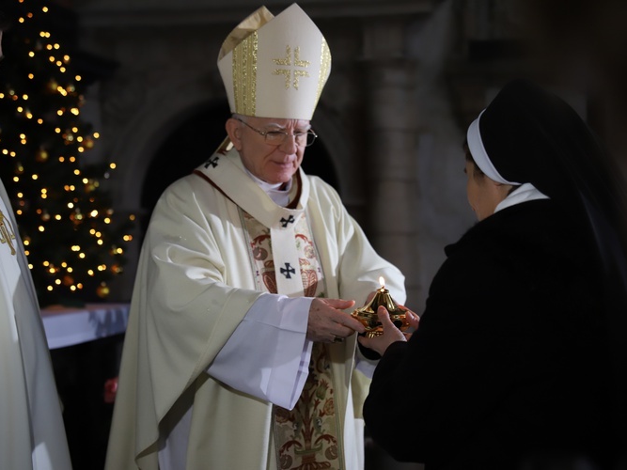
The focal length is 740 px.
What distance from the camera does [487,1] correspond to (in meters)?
5.71

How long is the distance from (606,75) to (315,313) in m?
2.08

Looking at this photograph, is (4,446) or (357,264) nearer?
(4,446)

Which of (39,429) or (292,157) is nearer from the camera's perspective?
(39,429)

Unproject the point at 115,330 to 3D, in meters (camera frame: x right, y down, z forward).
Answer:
(-1.26, 0.60, 4.69)

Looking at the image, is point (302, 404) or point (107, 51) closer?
point (302, 404)

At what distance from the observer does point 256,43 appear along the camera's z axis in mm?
3147

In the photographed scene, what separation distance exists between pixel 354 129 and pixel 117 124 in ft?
7.07

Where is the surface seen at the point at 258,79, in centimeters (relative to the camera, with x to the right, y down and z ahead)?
(-23, -66, 312)

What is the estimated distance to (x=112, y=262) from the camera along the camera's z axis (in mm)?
6321

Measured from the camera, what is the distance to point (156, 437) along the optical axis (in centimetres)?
282

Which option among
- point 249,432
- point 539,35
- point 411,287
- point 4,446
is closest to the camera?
point 4,446

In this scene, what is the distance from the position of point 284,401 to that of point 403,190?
369cm

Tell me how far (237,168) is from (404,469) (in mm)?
3112

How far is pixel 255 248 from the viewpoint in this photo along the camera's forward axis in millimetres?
3102

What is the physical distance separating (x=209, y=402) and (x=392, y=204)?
3.54 m

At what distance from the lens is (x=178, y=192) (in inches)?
120

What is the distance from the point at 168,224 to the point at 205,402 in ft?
2.34

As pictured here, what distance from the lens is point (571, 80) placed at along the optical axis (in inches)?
150

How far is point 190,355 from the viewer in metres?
2.71

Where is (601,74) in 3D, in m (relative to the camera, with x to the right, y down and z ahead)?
(1.45, -0.81, 3.71)

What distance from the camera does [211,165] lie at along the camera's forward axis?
3159mm

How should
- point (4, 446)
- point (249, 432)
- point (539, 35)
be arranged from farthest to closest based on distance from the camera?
point (539, 35) > point (249, 432) > point (4, 446)
